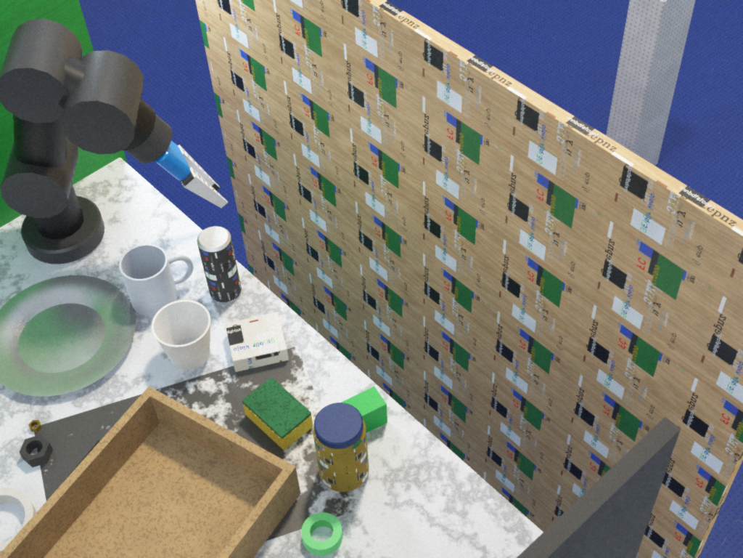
The box at column 256, row 341 lies at roughly 1.6 meters from the camera.
Seen from the camera, the can at column 219, row 264 lies at a depth of 1.6 meters.
In terms of distance to the camera, between the sponge at column 278, row 413 and point column 733, row 203 the larger belongs to point column 733, row 203.
Looking through the camera, point column 239, row 434 is about 1.6 meters away.
Looking through the camera, point column 85, row 239 is about 1.8 meters away.
Relative to the camera, point column 470, row 347 sits at a depth of 1.8 meters.
Comparing point column 732, row 131 with point column 182, row 426, the nearer to the camera is point column 182, row 426.
From the can at column 219, row 264 to the sponge at column 278, row 413 it is 0.3 meters.
